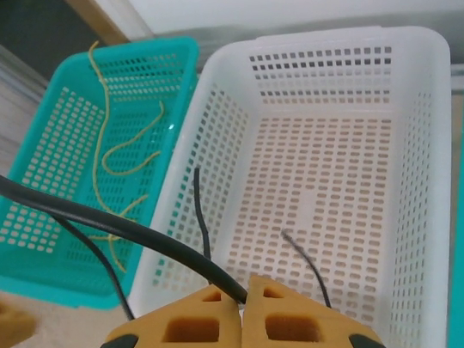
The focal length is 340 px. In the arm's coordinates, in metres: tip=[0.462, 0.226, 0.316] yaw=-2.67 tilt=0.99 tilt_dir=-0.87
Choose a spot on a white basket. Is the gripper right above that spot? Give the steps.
White basket: at (315, 132)
Spot straight below the gripper: (244, 295)
Error right in the picture: about -0.005 m, after correcting for the viewing angle (in raw pixels, the point is right of the landing spot)
Error up in the picture: about 0.237 m
Picture right, in the arm's axes = (cos(yaw), sin(yaw)) = (cos(-2.67), sin(-2.67)) = (-0.891, -0.454)
Picture up, in the arm's axes = (-sin(yaw), cos(yaw)) = (0.454, -0.891)
Move = error right * picture right + error up * picture up = -0.005 * (-0.891, -0.454) + 0.237 * (0.454, -0.891) = (0.112, -0.209) m
New position = tip + move = (0.462, 0.226) + (0.112, -0.209) = (0.574, 0.017) m
Distance to move = sqrt(0.112^2 + (-0.209)^2) = 0.237 m
Lined up (within 0.02 m)? 0.237 >= 0.02, so no
